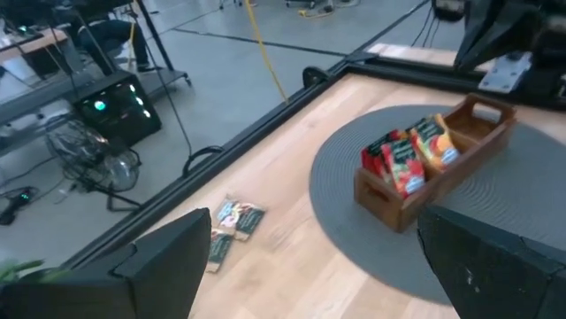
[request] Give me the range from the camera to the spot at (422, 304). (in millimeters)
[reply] 290 mm from the camera.
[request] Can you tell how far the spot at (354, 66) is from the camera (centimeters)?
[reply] 67.8 cm or so.
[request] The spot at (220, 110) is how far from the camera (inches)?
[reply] The camera is 94.3 in from the spot at (220, 110).
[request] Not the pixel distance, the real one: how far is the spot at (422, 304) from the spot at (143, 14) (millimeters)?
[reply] Approximately 3051 mm.
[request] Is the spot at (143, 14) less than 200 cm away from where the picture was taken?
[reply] No
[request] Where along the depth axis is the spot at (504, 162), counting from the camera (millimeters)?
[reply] Its depth is about 401 mm.
